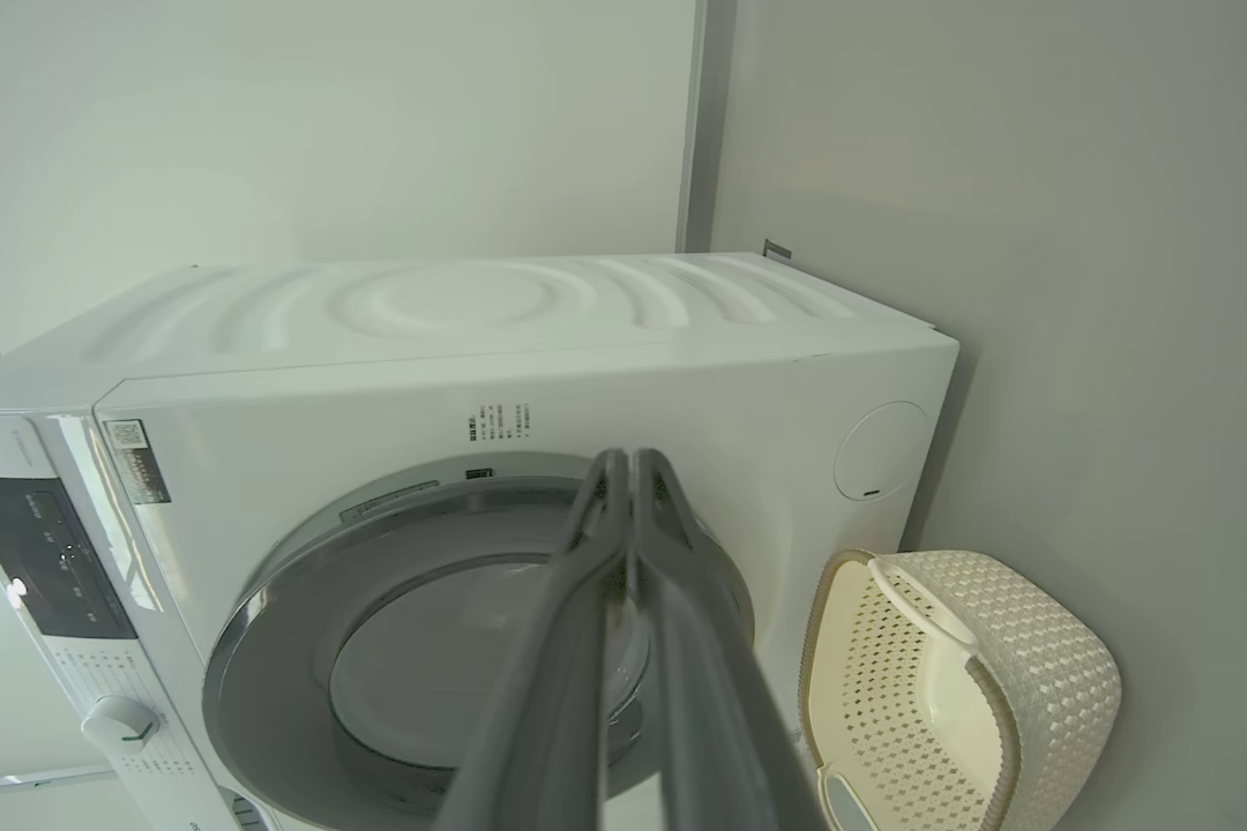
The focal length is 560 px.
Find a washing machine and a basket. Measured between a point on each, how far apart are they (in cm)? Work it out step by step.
Washing machine: pixel (264, 465), depth ≈ 38.3 cm
Basket: pixel (916, 679), depth ≈ 56.8 cm
Difference across the image ≈ 59.3 cm
Depth difference = 56.8 - 38.3 = 18.5 cm
Total distance = √(difference across the image² + depth difference²) = √(59.3² + 18.5²) = 62.1 cm
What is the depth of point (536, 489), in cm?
39.7
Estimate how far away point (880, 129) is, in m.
0.578
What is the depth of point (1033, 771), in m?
0.364
